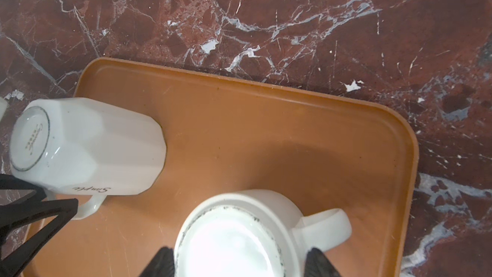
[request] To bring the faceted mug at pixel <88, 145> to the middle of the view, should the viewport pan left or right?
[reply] Left
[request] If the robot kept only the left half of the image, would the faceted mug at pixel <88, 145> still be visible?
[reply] Yes
